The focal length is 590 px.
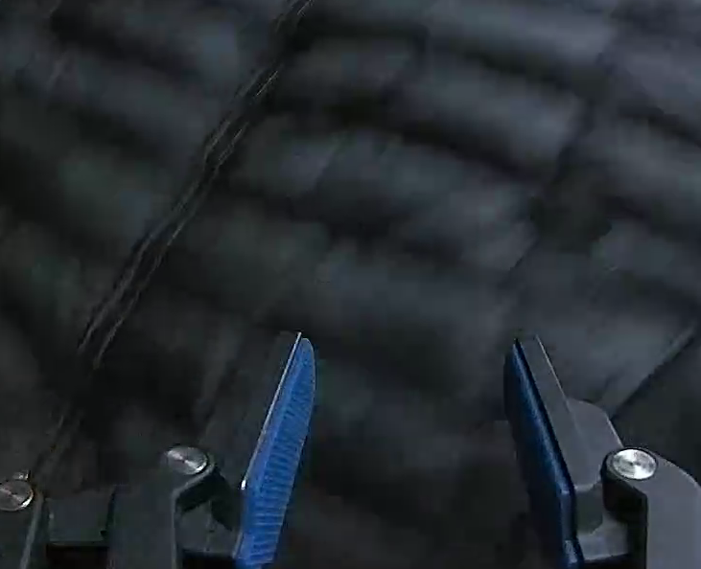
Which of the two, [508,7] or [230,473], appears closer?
[230,473]

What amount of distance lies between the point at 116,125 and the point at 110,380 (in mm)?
116

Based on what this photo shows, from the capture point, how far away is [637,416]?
18.3cm

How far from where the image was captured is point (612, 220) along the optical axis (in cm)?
20.6

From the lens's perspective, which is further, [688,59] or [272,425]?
[688,59]

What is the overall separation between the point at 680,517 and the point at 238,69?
10.10 inches

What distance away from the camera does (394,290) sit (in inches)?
8.31

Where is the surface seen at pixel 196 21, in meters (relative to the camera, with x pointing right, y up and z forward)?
(-0.080, 0.128, 0.270)

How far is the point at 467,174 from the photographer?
0.222m

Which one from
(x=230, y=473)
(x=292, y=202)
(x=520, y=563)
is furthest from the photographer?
(x=292, y=202)

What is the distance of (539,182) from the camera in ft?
0.710

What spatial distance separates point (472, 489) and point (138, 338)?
138 mm

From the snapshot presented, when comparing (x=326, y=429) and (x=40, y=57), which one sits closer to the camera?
(x=326, y=429)

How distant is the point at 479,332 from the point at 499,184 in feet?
0.194

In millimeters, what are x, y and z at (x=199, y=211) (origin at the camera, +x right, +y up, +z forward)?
(-63, 29, 240)

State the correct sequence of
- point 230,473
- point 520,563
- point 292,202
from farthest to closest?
point 292,202, point 520,563, point 230,473

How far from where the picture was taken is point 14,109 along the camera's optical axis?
0.259 meters

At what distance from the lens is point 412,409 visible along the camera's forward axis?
0.197 metres

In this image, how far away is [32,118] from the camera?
257 millimetres

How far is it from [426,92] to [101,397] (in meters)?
0.184

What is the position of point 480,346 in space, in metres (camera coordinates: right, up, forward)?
(0.044, -0.022, 0.198)

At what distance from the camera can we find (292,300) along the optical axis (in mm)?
219
